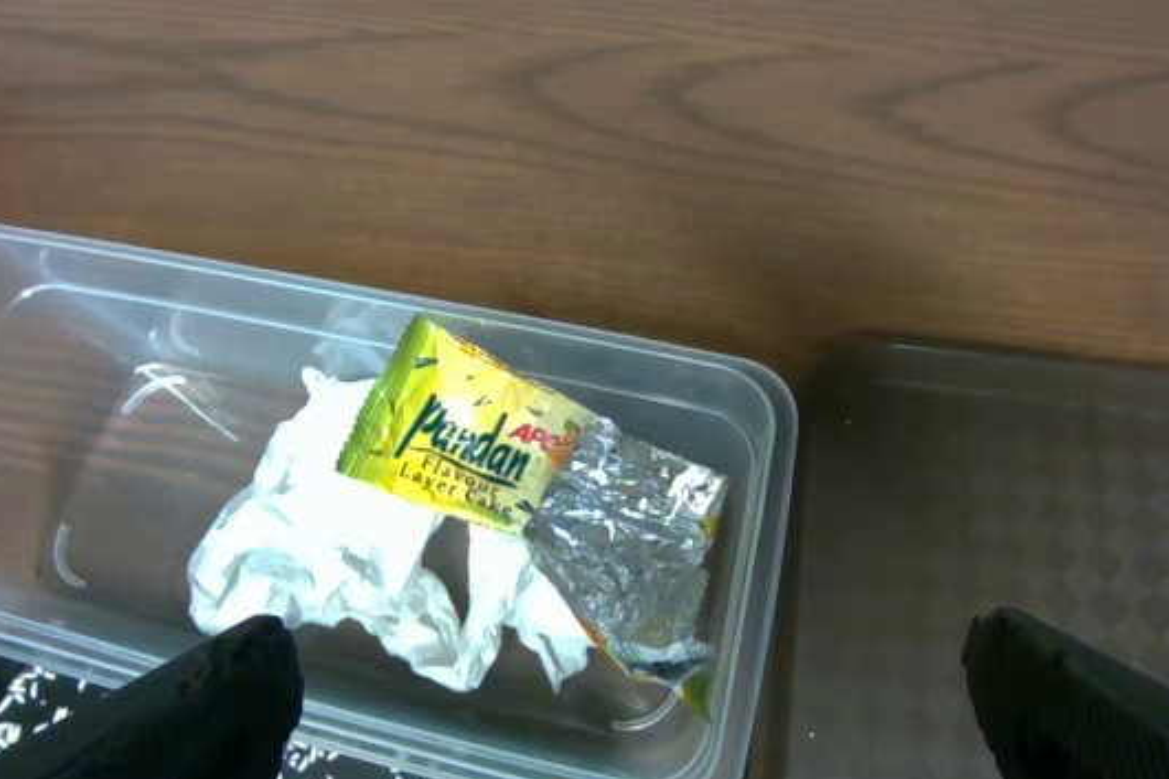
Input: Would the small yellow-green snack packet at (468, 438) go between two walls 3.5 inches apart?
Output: Yep.
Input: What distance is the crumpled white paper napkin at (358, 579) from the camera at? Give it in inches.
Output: About 9.9 inches.
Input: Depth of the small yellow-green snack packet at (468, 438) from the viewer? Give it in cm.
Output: About 24.2 centimetres.
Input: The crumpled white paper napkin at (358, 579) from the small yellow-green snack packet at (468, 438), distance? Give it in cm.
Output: About 6.6 centimetres.
